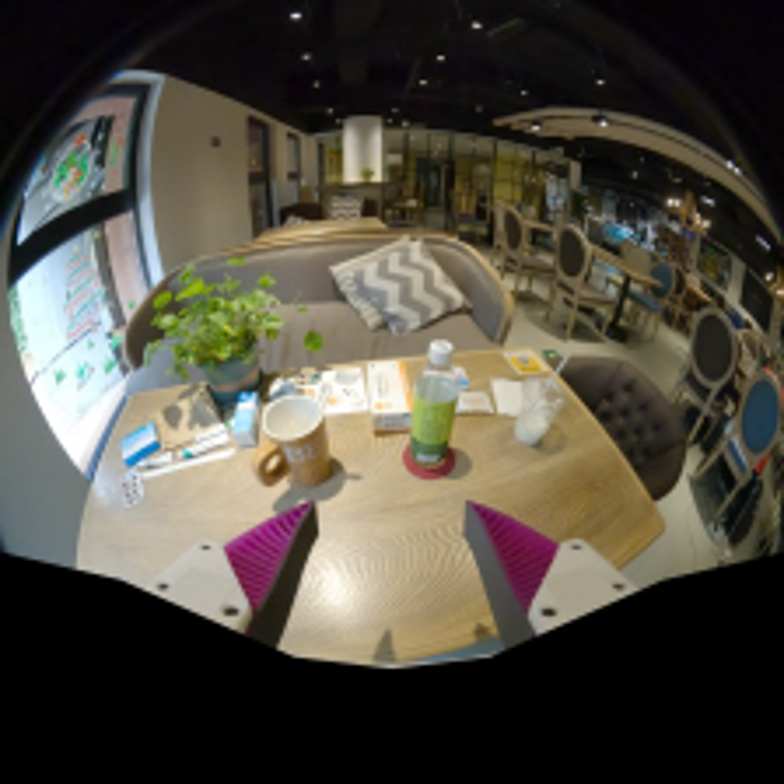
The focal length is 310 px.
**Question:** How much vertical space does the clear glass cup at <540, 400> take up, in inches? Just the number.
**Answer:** 4.5

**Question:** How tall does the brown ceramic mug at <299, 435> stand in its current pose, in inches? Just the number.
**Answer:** 4.9

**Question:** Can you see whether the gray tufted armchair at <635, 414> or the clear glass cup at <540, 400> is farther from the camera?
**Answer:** gray tufted armchair

